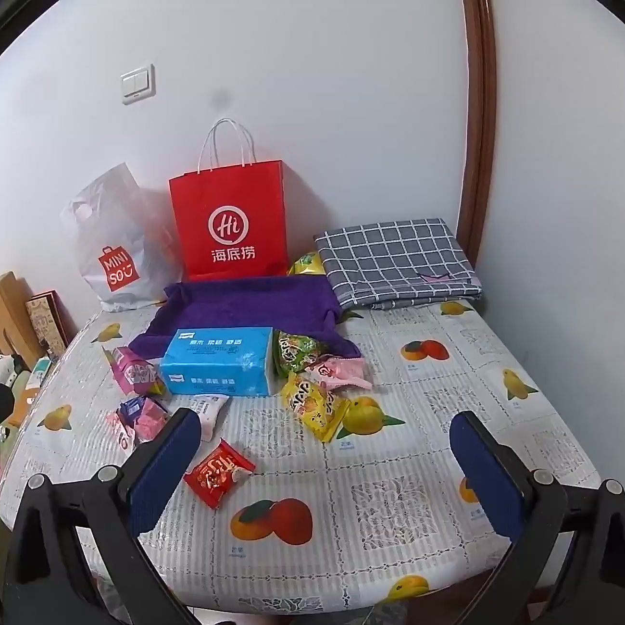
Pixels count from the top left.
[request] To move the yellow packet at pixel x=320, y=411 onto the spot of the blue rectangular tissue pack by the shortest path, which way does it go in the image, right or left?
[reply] left
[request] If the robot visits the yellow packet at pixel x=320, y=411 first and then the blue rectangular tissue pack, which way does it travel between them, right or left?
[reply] left
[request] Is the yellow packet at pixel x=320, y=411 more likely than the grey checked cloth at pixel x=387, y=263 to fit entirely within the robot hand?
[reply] yes
